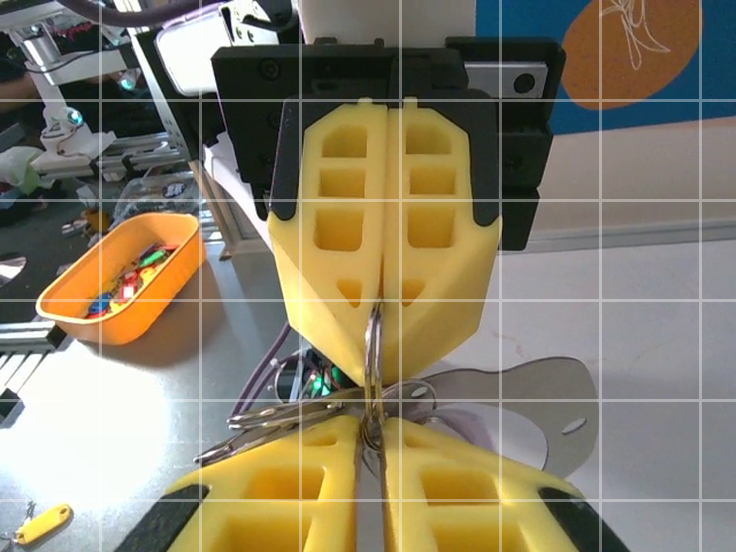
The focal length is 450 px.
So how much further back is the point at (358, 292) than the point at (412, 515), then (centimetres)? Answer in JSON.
{"estimate_cm": 3.4}

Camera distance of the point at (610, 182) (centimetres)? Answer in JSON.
{"estimate_cm": 68.8}

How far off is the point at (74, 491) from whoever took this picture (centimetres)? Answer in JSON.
{"estimate_cm": 48.1}

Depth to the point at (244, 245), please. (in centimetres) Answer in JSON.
{"estimate_cm": 77.0}

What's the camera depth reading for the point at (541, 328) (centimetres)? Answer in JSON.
{"estimate_cm": 55.1}

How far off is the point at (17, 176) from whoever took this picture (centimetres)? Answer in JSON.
{"estimate_cm": 273.8}

